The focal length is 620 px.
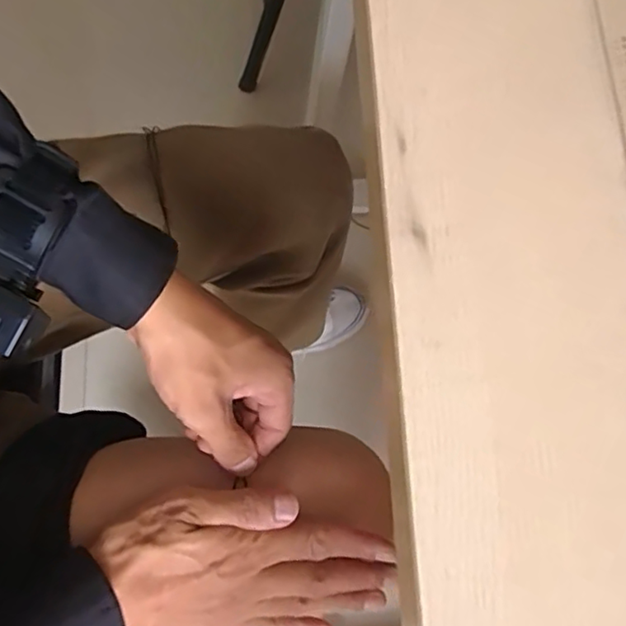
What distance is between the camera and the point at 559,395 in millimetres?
201

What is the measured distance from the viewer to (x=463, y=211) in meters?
0.212

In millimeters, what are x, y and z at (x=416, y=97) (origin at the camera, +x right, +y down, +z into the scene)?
(37, -76, 221)

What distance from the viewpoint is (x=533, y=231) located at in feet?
0.699

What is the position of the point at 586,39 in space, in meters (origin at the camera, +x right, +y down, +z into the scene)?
(0.100, -0.100, 0.229)

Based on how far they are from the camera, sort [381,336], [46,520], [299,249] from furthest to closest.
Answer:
[381,336] → [299,249] → [46,520]

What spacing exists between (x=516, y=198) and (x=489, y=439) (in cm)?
8.2

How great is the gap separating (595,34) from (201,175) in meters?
0.288

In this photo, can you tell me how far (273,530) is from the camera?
0.341m

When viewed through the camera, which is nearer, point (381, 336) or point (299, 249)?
point (299, 249)

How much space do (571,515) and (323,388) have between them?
71.7 centimetres

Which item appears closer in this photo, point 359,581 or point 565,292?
point 565,292

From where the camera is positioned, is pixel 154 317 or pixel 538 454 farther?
pixel 154 317

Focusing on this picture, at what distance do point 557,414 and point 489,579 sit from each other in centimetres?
5.5

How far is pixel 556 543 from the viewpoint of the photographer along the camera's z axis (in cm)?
19.3

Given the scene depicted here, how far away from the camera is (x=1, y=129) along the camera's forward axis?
27.5cm

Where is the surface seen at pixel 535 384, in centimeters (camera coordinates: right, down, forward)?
(7.1, 2.3, 20.2)

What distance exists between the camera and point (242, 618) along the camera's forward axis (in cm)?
35.3

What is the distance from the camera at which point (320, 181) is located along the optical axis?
471 mm

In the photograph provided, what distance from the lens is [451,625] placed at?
0.186 m

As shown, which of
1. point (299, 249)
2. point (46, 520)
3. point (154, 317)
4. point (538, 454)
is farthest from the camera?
point (299, 249)

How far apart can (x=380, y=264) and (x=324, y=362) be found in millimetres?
169

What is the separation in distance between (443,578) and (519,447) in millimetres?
46
